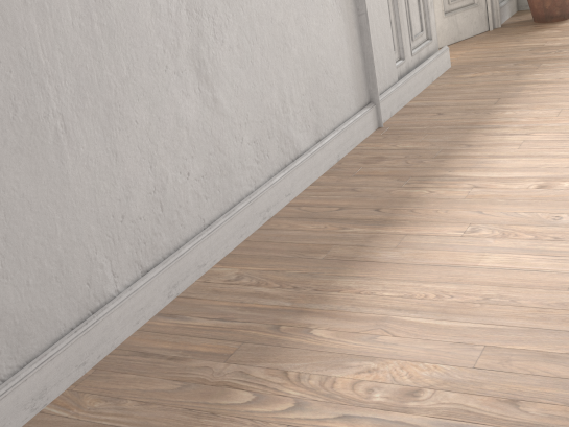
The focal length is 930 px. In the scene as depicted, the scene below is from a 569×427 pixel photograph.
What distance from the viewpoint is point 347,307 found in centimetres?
295

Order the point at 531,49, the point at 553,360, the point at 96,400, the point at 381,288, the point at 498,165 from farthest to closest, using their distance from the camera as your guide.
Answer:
the point at 531,49, the point at 498,165, the point at 381,288, the point at 96,400, the point at 553,360

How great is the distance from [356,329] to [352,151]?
1.78 meters

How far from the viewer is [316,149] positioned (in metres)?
4.17

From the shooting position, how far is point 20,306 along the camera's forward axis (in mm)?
2612

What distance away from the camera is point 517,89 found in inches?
198

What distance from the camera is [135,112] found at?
9.97ft

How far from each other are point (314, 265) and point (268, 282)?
0.18 m

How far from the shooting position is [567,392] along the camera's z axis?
234 centimetres

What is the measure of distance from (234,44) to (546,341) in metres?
1.69

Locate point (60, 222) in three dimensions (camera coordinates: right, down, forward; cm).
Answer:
(-67, 3, 274)

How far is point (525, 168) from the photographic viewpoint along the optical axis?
3.87m

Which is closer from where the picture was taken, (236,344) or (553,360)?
(553,360)

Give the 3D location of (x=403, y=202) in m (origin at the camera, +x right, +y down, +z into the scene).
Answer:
(0.48, -0.05, 3.74)

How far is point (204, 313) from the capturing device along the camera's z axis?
3.08m

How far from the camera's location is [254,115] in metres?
3.72

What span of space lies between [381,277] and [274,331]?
45cm

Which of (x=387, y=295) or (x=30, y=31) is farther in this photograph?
(x=387, y=295)

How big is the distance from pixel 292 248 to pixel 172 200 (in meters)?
0.51

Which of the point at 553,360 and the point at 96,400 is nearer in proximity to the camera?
the point at 553,360

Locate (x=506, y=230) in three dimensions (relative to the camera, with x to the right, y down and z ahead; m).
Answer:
(0.79, 0.06, 3.31)

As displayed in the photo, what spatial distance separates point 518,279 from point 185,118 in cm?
127

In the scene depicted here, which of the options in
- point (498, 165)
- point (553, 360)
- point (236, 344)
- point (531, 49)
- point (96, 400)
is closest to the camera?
point (553, 360)
